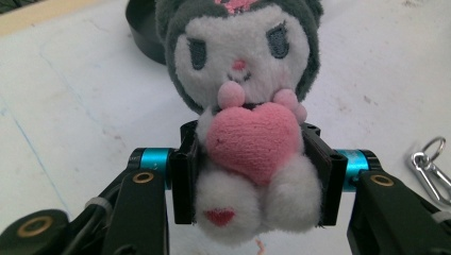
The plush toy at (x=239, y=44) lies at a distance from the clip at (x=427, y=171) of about 23.1 cm.
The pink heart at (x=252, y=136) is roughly 2.2 cm across.
